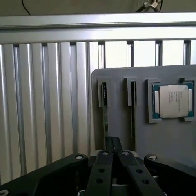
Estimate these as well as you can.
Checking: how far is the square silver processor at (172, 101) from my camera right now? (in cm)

20.6

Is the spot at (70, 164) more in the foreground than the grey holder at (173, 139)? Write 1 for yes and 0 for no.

1

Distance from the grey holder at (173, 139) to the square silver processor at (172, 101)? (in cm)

5.8

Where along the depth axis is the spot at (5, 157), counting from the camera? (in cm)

24.1

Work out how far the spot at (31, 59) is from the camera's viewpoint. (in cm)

23.2

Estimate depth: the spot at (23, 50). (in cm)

23.0

